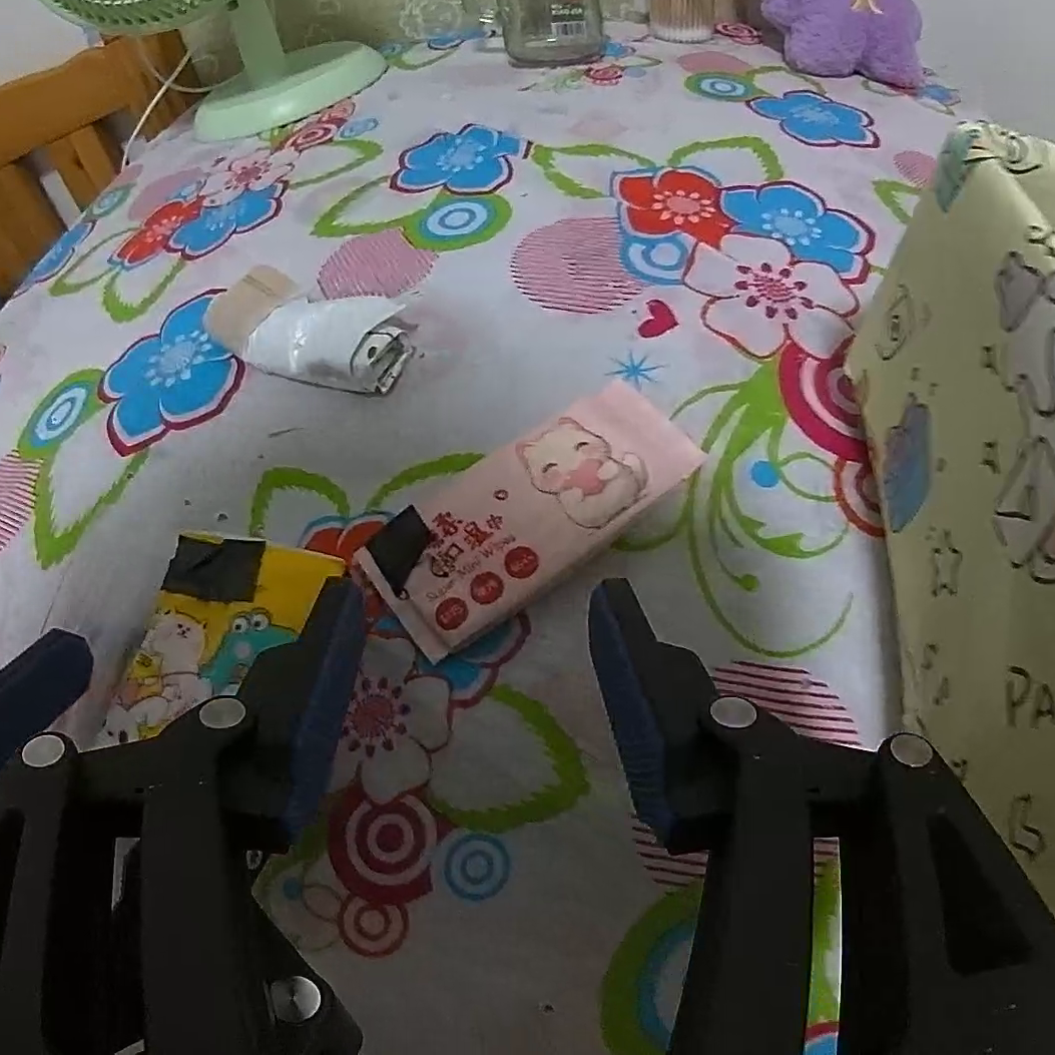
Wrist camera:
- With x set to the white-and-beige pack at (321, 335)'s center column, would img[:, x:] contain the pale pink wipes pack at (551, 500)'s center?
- yes
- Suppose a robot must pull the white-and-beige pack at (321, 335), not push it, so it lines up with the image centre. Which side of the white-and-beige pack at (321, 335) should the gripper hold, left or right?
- right
